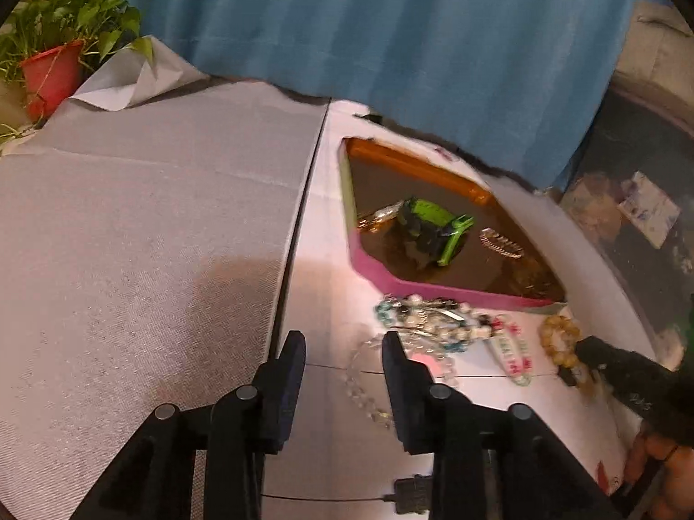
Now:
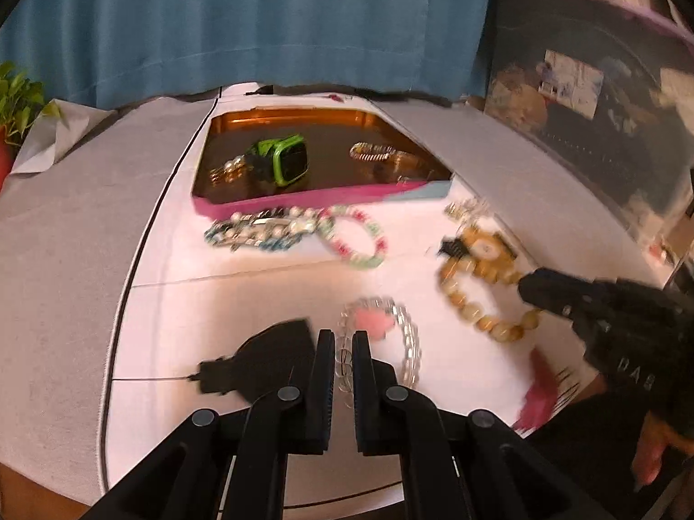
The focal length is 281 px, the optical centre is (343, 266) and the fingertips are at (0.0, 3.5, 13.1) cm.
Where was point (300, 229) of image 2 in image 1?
[477, 336]
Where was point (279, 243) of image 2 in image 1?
[457, 345]
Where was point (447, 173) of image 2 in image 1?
[561, 291]
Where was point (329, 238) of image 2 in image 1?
[502, 353]
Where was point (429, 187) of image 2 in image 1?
[552, 306]
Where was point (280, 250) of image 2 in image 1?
[454, 352]
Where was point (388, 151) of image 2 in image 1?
[517, 250]
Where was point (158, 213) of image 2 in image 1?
[299, 244]
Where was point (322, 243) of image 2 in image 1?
[489, 353]
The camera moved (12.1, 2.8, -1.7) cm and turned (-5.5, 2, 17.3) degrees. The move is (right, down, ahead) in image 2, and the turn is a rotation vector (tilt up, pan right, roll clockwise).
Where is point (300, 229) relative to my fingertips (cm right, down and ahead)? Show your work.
Match in image 1: (477, 336)
Lens distortion: too large to triangulate
Estimated depth ≈ 19.5 cm
Right of the camera = (x − centre x) × depth ÷ focal length = (300 − 343) × 19.5 ÷ 281 = -3.0 cm
Down from the camera = (y − centre y) × depth ÷ focal length = (229 − 266) × 19.5 ÷ 281 = -2.6 cm
From the fingertips = (right, down, depth) − fingertips = (-3.0, -2.6, 19.5) − (0.0, 3.5, 13.1) = (-3.0, -6.1, 6.4) cm
Between the fingers? no
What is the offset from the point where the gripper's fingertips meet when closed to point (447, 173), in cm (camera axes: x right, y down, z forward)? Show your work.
Match in image 1: (561, 291)
Lens distortion: too large to triangulate
Estimated depth ≈ 26.8 cm
Right of the camera ≈ 10.8 cm
Down from the camera ≈ -9.8 cm
From the fingertips = (right, down, depth) − fingertips = (10.8, -9.8, 26.8) − (0.0, 3.5, 13.1) = (10.8, -13.3, 13.7) cm
Between the fingers? no
